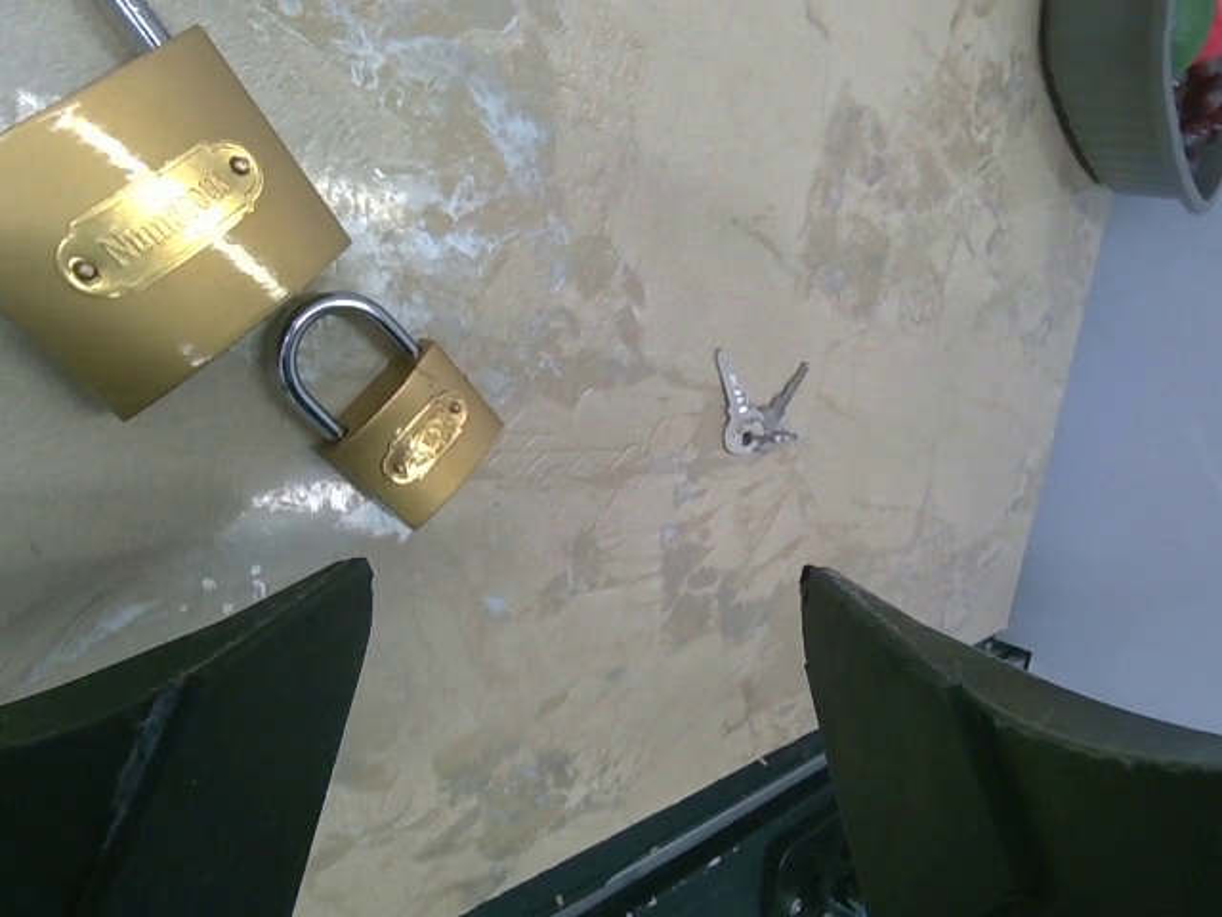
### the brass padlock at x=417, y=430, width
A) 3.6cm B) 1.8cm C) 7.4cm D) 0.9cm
A

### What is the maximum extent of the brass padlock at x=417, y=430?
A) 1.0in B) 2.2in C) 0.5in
B

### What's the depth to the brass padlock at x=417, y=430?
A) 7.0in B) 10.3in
A

